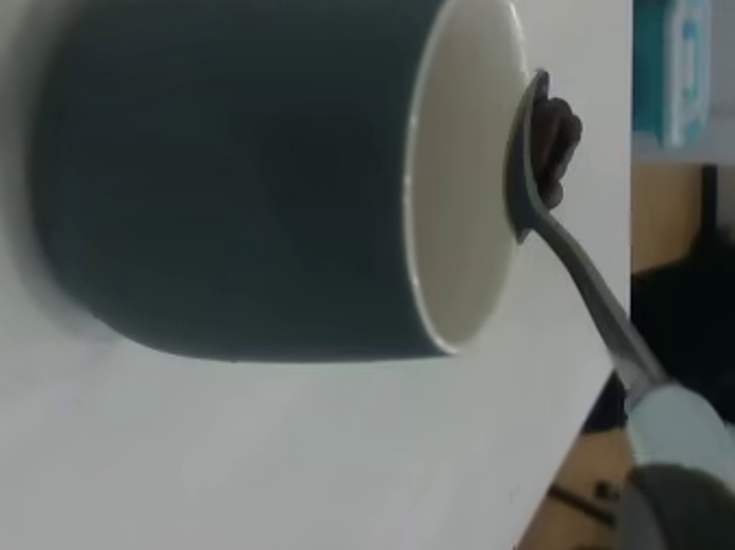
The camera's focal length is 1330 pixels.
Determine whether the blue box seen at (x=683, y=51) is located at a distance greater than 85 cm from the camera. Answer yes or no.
yes

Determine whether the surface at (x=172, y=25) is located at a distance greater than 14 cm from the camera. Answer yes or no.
yes

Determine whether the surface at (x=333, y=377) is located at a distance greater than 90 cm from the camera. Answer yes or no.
no

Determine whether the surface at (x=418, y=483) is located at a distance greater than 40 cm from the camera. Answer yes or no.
yes

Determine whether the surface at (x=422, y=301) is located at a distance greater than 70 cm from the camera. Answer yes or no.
no

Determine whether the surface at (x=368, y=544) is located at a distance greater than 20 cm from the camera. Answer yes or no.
yes

